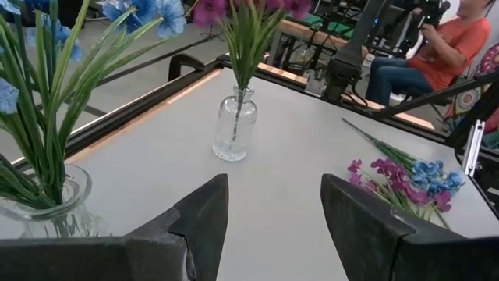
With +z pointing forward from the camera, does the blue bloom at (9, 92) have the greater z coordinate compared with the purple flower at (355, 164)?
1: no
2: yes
1
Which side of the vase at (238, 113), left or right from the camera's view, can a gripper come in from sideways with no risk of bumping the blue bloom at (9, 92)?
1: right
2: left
1
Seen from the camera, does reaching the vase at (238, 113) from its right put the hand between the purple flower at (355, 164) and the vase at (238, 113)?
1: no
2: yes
2
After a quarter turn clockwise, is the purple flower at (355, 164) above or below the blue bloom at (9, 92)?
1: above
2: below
2
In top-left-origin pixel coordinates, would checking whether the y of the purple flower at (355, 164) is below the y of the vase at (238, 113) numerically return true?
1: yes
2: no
2
